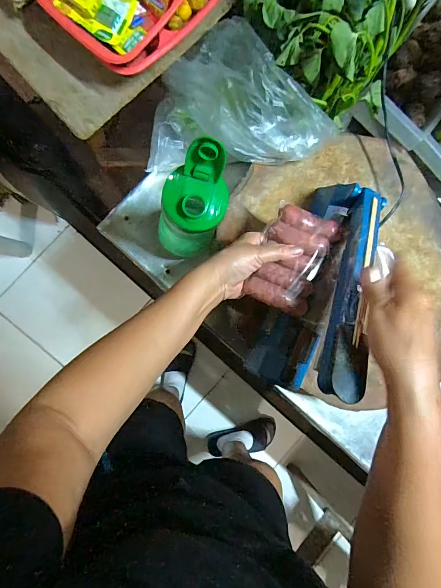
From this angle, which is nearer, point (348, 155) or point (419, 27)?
point (348, 155)

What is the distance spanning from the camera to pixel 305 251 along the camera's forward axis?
1.386 ft

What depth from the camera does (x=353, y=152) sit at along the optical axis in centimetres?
53.1

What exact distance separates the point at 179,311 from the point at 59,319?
3.408 ft

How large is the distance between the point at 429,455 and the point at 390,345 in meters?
0.093

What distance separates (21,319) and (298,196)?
1.108 meters

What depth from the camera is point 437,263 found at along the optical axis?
0.555m

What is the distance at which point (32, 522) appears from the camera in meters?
0.208

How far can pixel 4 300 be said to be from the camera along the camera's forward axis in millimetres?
1176

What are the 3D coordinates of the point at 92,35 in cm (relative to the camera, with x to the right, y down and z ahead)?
(-14.7, -29.6, 38.5)

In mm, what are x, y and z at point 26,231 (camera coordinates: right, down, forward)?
(-659, -211, 1141)

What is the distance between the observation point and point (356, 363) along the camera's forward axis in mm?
322

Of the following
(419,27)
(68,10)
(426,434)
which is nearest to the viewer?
(426,434)

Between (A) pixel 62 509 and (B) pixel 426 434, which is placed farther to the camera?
(B) pixel 426 434

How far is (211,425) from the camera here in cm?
123.4

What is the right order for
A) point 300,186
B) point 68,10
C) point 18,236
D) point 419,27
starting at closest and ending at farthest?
1. point 68,10
2. point 300,186
3. point 419,27
4. point 18,236

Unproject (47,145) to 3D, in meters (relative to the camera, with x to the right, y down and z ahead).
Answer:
(-0.556, -0.475, 1.079)

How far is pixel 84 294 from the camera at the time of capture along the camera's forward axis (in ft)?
4.108

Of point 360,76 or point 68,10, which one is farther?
point 360,76

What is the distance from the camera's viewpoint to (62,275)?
1.212m

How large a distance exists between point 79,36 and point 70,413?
40.8 centimetres

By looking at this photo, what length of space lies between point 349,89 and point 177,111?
10.00 inches

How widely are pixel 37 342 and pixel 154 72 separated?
3.599ft
